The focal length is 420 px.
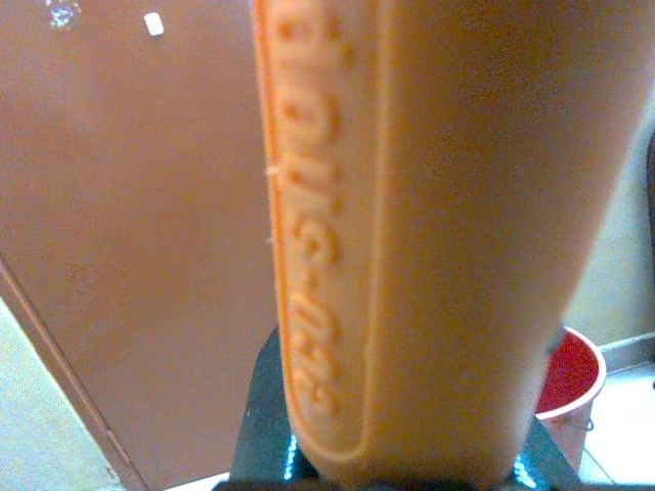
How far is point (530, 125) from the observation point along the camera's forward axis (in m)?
0.045

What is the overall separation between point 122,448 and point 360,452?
107.5 cm

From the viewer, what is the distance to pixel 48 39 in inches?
23.43

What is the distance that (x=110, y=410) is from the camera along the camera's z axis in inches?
35.03

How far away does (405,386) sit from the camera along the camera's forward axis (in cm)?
6.2

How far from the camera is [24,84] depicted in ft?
2.008

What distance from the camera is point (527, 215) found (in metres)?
0.050

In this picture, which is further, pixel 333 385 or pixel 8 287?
pixel 8 287

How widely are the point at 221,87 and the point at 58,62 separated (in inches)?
9.18

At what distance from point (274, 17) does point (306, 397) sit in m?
0.057

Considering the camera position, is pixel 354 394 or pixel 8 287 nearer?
pixel 354 394

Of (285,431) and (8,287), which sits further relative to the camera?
(8,287)

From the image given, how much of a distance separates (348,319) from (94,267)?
2.687 feet

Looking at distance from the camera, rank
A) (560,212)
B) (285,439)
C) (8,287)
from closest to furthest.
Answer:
(560,212) → (285,439) → (8,287)

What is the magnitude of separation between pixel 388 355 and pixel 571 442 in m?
0.821

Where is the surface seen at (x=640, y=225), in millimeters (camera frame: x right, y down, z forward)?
(660, -43, 896)

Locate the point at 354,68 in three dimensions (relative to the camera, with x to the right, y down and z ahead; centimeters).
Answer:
(0.2, -2.0, 4.7)

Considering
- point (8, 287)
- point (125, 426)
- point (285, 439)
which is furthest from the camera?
point (125, 426)

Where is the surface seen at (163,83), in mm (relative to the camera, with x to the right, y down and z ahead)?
(-262, -250, 639)

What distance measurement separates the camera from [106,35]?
0.604 m

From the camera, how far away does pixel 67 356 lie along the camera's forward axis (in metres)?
0.824

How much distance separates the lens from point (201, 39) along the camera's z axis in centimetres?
62.4
